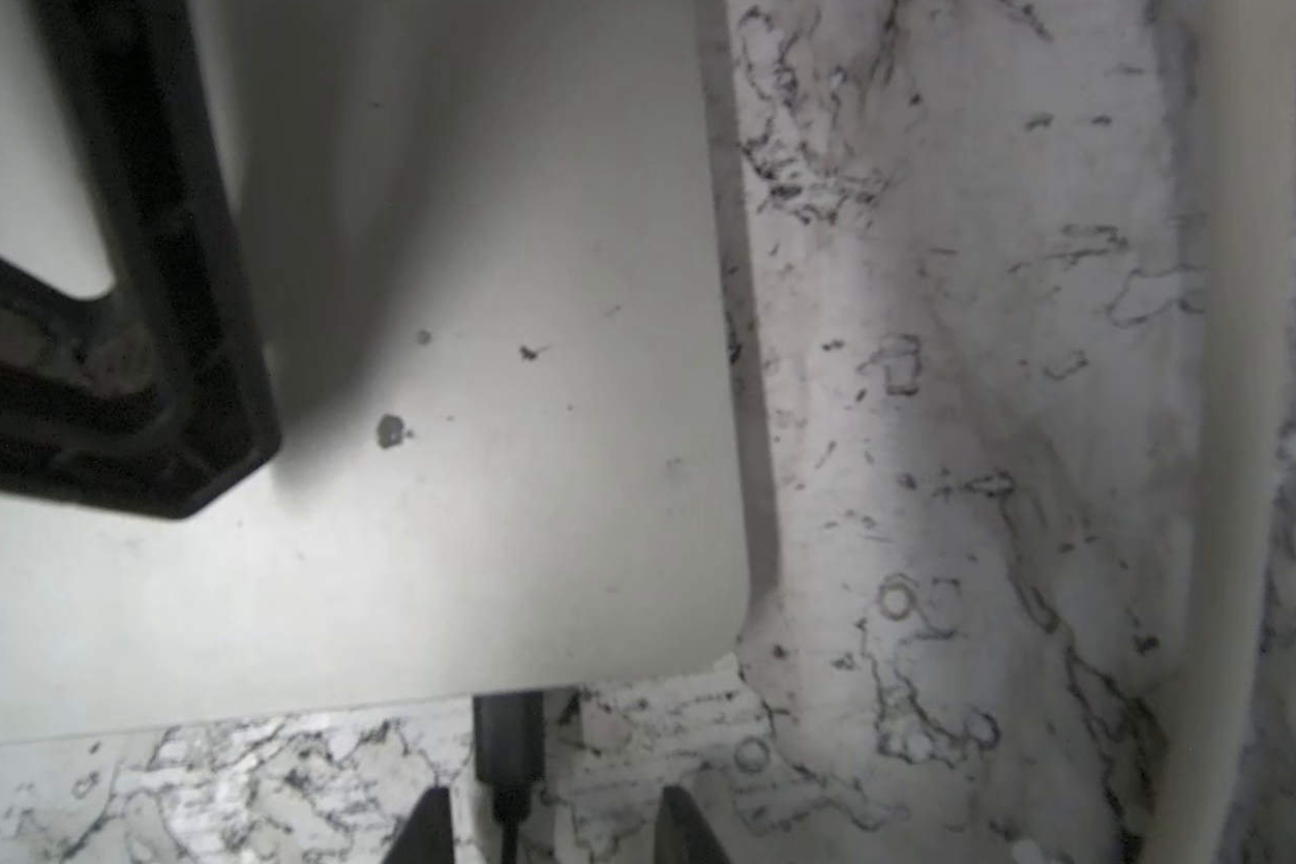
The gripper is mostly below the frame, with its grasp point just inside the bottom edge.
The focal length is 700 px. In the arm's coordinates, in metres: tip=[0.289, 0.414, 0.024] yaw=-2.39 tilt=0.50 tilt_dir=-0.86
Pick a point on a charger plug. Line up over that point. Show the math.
Charger plug: at (509, 740)
Where the gripper would land: (560, 792)
Gap right in the picture ≈ -0.007 m
Gap up in the picture ≈ 0.012 m
Picture right, in the arm's axes = (cos(yaw), sin(yaw)) = (cos(-2.39), sin(-2.39)) = (-0.731, -0.683)
Picture up, in the arm's axes = (-sin(yaw), cos(yaw)) = (0.683, -0.731)
Move = gap right × picture right + gap up × picture up = -0.007 × (-0.731, -0.683) + 0.012 × (0.683, -0.731) = (0.013, -0.004) m
Target = tip + move = (0.289, 0.414) + (0.013, -0.004) = (0.302, 0.410) m
Distance to move = √(0.013² + (-0.004)²) = 0.014 m
Lined up already (within 0.02 m)? 0.014 < 0.02, so yes
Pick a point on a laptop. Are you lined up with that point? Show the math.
Laptop: at (450, 504)
Where the gripper would land: (560, 792)
Gap right in the picture ≈ -0.016 m
Gap up in the picture ≈ 0.043 m
Picture right, in the arm's axes = (cos(yaw), sin(yaw)) = (cos(-2.39), sin(-2.39)) = (-0.731, -0.683)
Picture up, in the arm's axes = (-sin(yaw), cos(yaw)) = (0.683, -0.731)
Move = gap right × picture right + gap up × picture up = -0.016 × (-0.731, -0.683) + 0.043 × (0.683, -0.731) = (0.041, -0.021) m
Target = tip + move = (0.289, 0.414) + (0.041, -0.021) = (0.330, 0.393) m
Distance to move = √(0.041² + (-0.021)²) = 0.046 m
Lined up (within 0.02 m)? 0.046 ≥ 0.02, so no
